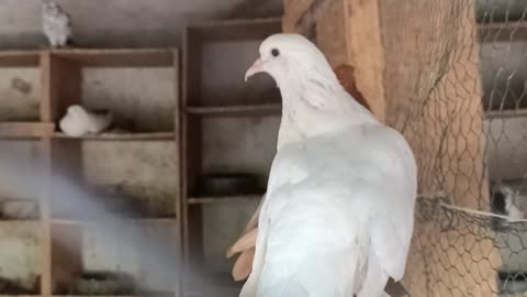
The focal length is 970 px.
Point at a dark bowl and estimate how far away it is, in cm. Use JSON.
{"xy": [228, 184], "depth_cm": 415.7}
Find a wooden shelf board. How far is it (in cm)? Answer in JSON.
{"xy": [120, 57], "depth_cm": 423.8}
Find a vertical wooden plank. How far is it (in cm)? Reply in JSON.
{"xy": [190, 152], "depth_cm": 418.2}
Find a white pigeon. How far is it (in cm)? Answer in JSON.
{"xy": [83, 121], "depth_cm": 406.9}
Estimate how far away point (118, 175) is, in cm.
443.2
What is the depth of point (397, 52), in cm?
258.5
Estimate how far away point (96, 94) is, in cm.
444.7
